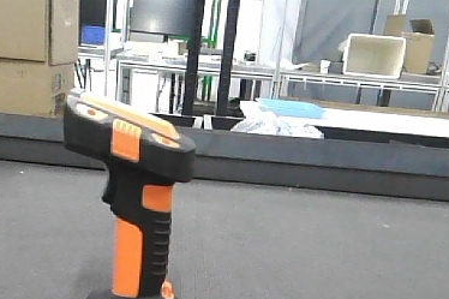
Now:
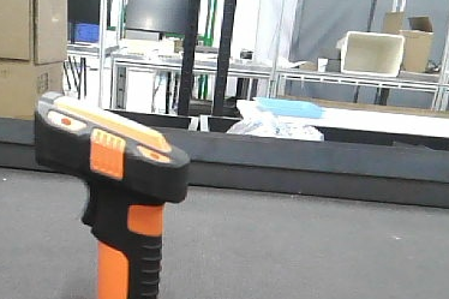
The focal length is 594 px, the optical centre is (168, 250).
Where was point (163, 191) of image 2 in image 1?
[174, 172]
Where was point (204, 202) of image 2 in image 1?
[208, 193]
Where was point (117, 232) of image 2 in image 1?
[132, 209]
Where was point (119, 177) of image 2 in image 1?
[136, 159]
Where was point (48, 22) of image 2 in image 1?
[62, 25]
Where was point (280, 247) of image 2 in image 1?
[277, 233]
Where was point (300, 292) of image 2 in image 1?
[295, 270]
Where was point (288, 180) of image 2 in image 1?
[287, 174]
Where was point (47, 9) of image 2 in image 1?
[61, 13]
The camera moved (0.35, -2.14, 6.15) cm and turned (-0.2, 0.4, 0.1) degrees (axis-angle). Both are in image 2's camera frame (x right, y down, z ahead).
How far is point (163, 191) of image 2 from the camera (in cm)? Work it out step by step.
Same point in image 1: (174, 172)
Lens distortion: small
With the camera's turn undone = (174, 172) rotated by (0.2, -0.4, -0.1) degrees = (170, 170)
Parallax in y = 170 - 191 = -21 px
Pixels from centre = 170 - 250 = -80 px
Depth = (focal length * move down - pixels from centre * move ahead) / parallax = (594 * (-2.14) - (-80) * 6.15) / (-21) = (-1271.16 - (-492)) / (-21) = -779.16 / (-21) = 37.1 cm
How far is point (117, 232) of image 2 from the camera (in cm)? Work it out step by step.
Same point in image 1: (132, 209)
Lens distortion: small
With the camera's turn undone = (132, 209) rotated by (0.2, -0.4, -0.1) degrees = (128, 207)
Parallax in y = 207 - 232 = -25 px
Pixels from centre = 207 - 250 = -43 px
Depth = (focal length * move down - pixels from centre * move ahead) / parallax = (594 * (-2.14) - (-43) * 6.15) / (-25) = (-1271.16 - (-264.45)) / (-25) = -1006.71 / (-25) = 40.3 cm
